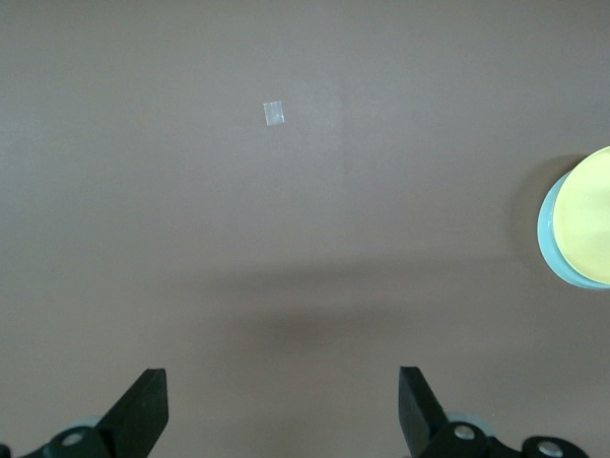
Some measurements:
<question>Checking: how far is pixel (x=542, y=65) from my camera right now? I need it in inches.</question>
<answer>Around 20.3 in</answer>
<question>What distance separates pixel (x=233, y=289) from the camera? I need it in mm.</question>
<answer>Around 565 mm</answer>
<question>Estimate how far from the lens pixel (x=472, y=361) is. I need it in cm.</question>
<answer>Around 56.7 cm</answer>
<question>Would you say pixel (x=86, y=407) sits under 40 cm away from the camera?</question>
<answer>No</answer>
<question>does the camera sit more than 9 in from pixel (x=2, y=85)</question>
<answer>Yes</answer>
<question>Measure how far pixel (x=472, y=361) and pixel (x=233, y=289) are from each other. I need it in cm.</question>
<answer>Around 36.0 cm</answer>
